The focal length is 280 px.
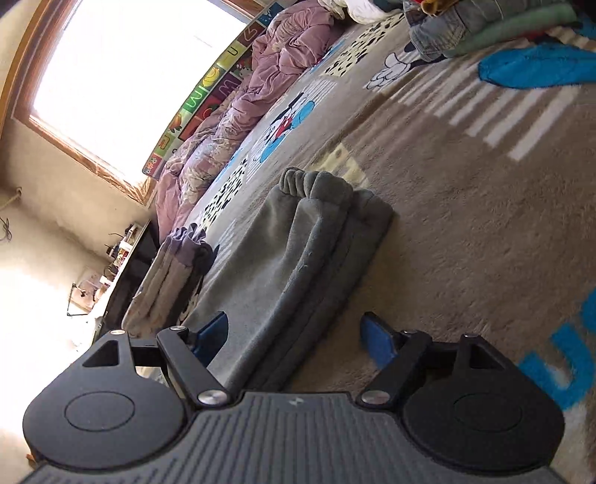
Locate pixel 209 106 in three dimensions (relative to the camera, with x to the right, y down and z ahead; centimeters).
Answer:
(-49.7, -84.4, 140.6)

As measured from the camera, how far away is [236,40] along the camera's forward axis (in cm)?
118.3

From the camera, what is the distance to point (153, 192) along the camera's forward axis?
1705 mm

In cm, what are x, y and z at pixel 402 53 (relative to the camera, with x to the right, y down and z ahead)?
(15.5, -28.2, 29.9)

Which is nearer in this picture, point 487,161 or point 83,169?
point 487,161

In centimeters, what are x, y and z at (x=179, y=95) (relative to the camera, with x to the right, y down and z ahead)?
(-69.8, -94.3, 138.5)

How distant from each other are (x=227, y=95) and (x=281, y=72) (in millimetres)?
449

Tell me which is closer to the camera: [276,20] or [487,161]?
[487,161]

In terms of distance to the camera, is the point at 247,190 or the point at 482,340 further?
the point at 247,190

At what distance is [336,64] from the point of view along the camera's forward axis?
57.3cm

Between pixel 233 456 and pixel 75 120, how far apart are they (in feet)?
7.243

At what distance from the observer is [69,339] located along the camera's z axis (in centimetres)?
128.4

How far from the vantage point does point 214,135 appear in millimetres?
1301

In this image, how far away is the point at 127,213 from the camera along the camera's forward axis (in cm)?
176.4

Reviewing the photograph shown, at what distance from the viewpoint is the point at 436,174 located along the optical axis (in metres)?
0.153

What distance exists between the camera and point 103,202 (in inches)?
66.35

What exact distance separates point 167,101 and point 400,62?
158.1 cm

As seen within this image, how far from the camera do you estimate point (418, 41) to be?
19.9 centimetres

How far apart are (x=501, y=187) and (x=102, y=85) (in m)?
2.040

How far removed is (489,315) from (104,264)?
2503 mm

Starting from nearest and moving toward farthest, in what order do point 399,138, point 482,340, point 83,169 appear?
point 482,340
point 399,138
point 83,169

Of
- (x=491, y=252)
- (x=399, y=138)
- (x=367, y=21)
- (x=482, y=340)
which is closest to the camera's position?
(x=482, y=340)

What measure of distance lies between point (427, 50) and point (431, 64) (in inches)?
1.11
